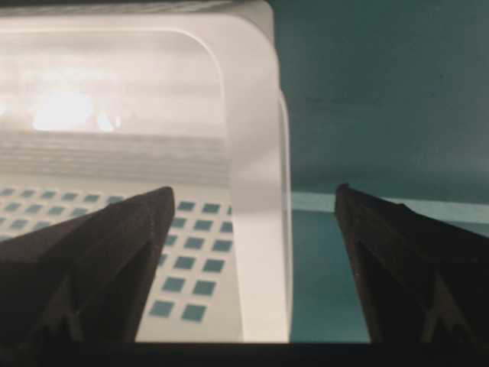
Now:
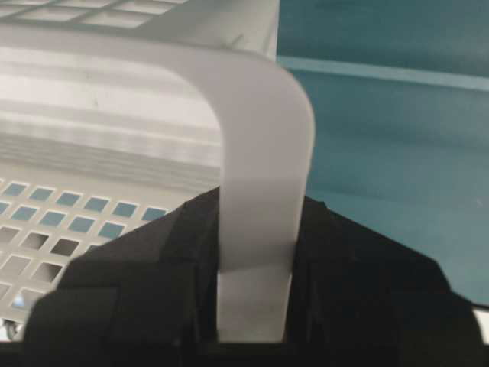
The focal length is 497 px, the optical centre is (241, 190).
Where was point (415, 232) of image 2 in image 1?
out of view
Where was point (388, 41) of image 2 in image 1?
[400, 162]
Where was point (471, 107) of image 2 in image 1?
out of view
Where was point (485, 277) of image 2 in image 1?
out of view
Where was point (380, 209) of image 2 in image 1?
out of view
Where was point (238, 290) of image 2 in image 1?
out of view
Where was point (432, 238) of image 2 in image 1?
out of view
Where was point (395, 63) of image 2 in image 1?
[417, 196]
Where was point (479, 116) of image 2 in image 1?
out of view
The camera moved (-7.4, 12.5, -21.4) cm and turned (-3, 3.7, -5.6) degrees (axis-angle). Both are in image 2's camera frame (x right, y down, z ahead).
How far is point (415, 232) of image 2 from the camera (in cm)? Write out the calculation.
Match in image 1: out of view, so can't triangulate
Depth by eye ≈ 59.5 cm
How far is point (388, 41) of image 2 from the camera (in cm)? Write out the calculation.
Match in image 1: (400, 162)
Lens distortion: small
Corrected for the turn = (400, 162) rotated by (3, -3.7, 5.6) degrees = (369, 150)
Parallax in y = 150 - 41 = 109 px
Pixels from centre = 150 - 190 = -40 px
Depth = (focal length × move down - pixels from centre × move ahead) / parallax = (497 × 12.5 - (-40) × (-21.4)) / 109 = (6212.5 - 856) / 109 = 5356.5 / 109 = 49.1 cm
